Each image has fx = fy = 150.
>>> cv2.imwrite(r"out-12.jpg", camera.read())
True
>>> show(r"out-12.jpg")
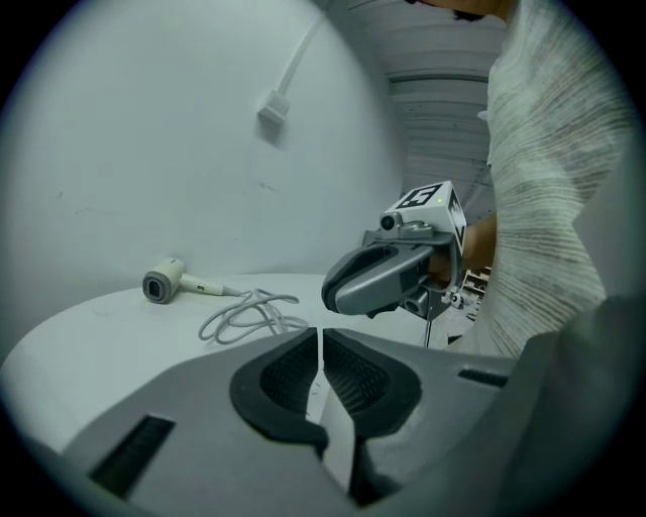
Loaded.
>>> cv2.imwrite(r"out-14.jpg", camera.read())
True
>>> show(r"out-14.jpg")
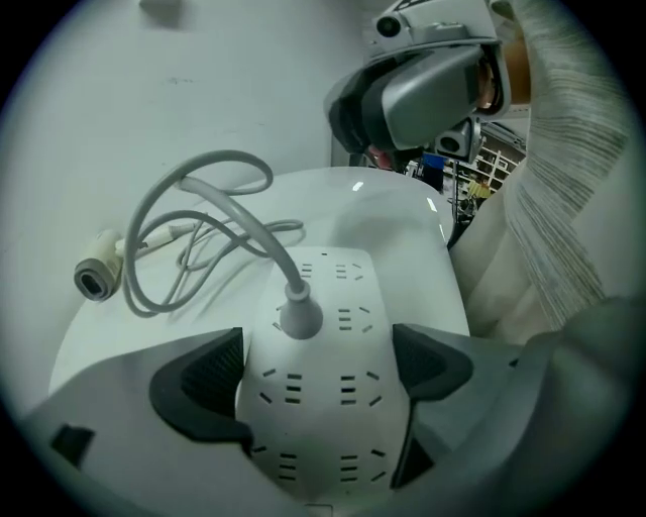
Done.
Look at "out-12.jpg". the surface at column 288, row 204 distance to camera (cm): 57.0
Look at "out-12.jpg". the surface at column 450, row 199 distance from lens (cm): 13.4
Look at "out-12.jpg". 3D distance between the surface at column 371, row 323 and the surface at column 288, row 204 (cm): 50.4
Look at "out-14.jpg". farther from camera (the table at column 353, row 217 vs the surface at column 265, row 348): table at column 353, row 217
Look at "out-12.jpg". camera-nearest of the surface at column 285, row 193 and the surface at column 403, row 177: surface at column 285, row 193
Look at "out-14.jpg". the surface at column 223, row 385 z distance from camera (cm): 4.9
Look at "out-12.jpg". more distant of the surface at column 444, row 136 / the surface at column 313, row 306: surface at column 444, row 136
